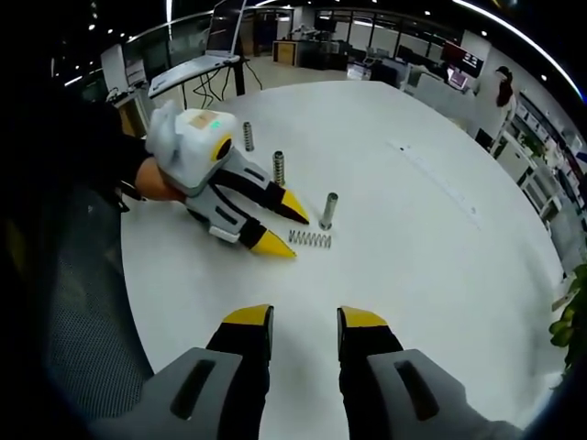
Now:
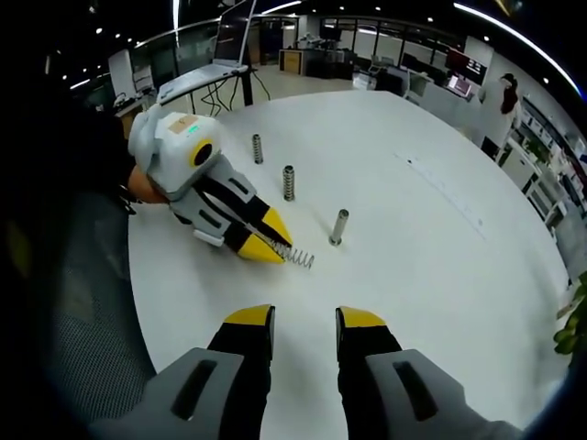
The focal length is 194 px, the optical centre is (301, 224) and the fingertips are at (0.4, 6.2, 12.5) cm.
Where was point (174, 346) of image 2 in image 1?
[170, 342]
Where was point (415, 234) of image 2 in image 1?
[407, 220]
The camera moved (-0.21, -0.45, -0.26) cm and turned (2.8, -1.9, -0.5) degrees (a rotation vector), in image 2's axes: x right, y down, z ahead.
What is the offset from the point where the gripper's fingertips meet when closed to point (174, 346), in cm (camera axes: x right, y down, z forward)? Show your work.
Same point in image 1: (170, 342)
Lens distortion: too large to triangulate
Depth by eye ≈ 15.9 cm
Right of the camera ≈ -15.0 cm
Down from the camera ≈ 14.6 cm
From the fingertips = (right, down, depth) - fingertips = (-15.0, 14.6, 15.9) - (0.4, 6.2, 12.5) = (-15.4, 8.4, 3.4) cm
Between the fingers? no
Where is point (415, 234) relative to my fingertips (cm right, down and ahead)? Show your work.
Same point in image 1: (407, 220)
Lens distortion: too large to triangulate
Depth by eye ≈ 26.6 cm
Right of the camera ≈ 17.7 cm
Down from the camera ≈ 1.6 cm
From the fingertips = (right, down, depth) - fingertips = (17.7, 1.6, 26.6) - (0.4, 6.2, 12.5) = (17.3, -4.6, 14.1) cm
Between the fingers? no
